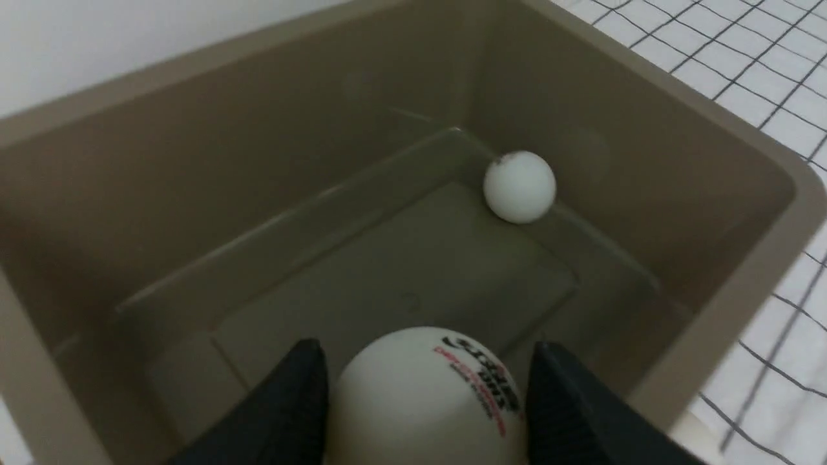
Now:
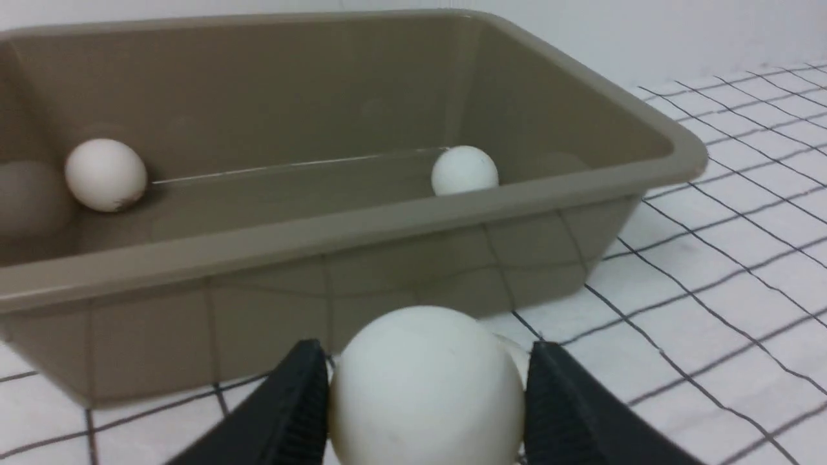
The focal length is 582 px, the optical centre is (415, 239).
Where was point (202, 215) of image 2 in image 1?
[263, 306]
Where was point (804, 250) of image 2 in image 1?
hidden
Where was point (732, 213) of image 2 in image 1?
hidden
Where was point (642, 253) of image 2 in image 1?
hidden
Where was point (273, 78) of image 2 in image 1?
[298, 125]
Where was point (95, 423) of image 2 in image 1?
out of view
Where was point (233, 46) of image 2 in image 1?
[255, 104]
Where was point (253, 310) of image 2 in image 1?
out of view
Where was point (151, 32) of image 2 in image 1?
[163, 118]
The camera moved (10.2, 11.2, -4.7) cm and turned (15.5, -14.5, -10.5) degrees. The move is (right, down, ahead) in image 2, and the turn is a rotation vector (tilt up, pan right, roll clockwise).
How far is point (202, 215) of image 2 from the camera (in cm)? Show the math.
Same point in image 1: (263, 306)
Lens distortion: small
Without the rotation = (263, 306) rotated by (-15.5, 14.5, 10.5) degrees = (384, 452)
Disparity in y = 452 - 215 = 237 px
Pixels from centre = 452 - 239 = 213 px
Depth = (focal length * move down - pixels from centre * move ahead) / disparity = (582 * 11.2 - 213 * (-4.7)) / 237 = (6518.4 - (-1001.1)) / 237 = 7519.5 / 237 = 31.7 cm
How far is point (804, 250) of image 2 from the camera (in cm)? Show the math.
Same point in image 1: hidden, so can't triangulate
Depth ≈ 37.9 cm
